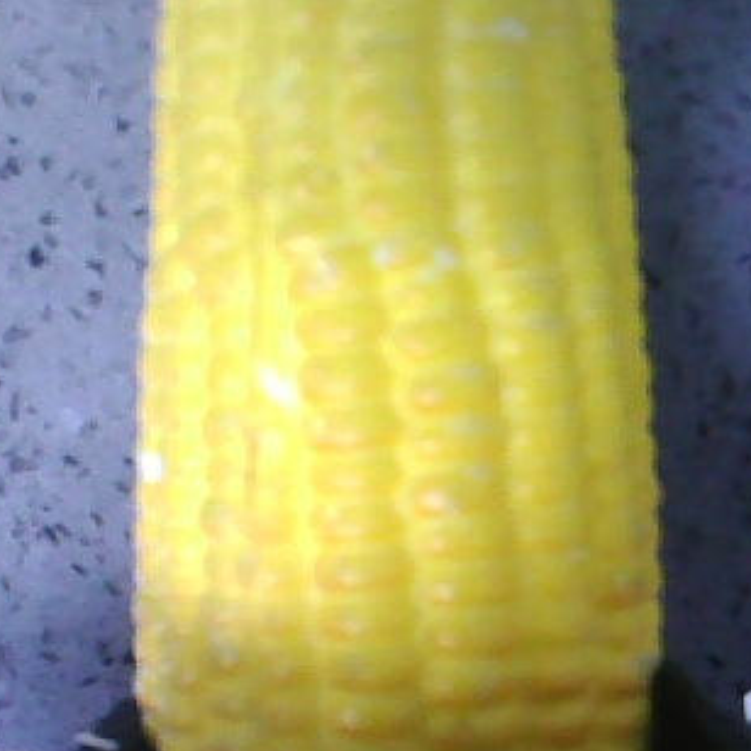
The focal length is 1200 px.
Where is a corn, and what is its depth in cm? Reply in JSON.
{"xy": [398, 583], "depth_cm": 9.3}
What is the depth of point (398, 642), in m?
0.093
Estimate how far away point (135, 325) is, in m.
0.139
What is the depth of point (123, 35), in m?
0.136
